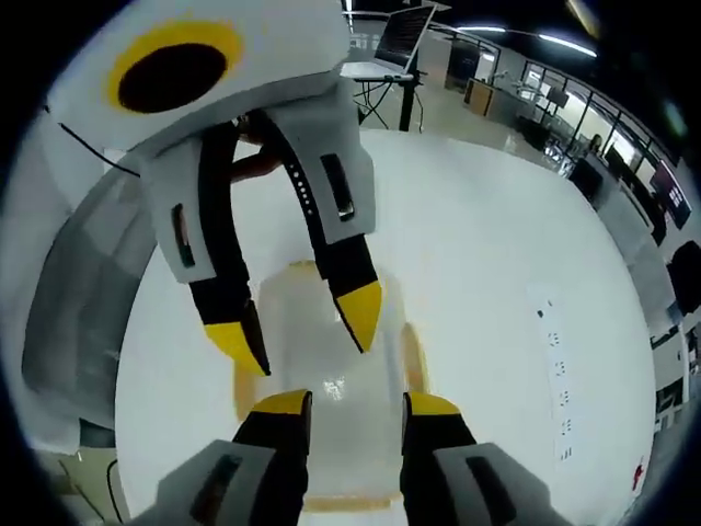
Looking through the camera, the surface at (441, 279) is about 262 millimeters away.
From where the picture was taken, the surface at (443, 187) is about 362 millimeters away.
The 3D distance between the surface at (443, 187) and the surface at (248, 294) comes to 373 millimeters.
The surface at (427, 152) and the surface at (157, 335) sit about 583 millimeters from each other.
